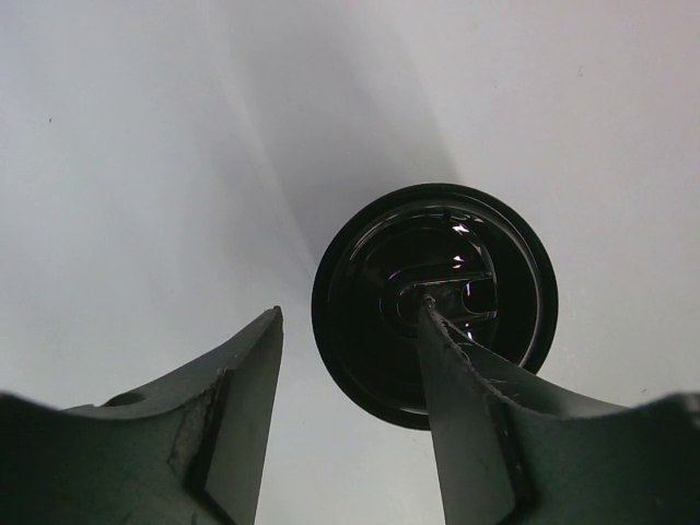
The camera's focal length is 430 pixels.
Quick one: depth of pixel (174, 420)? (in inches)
Maybe 2.4in.
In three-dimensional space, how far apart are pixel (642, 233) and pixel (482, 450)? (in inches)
Looks like 8.4in.
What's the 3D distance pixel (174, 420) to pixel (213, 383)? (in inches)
The distance is about 0.8in.
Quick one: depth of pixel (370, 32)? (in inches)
Looks like 8.8in.
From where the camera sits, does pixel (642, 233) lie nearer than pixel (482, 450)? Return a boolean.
False
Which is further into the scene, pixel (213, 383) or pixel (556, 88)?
That would be pixel (556, 88).
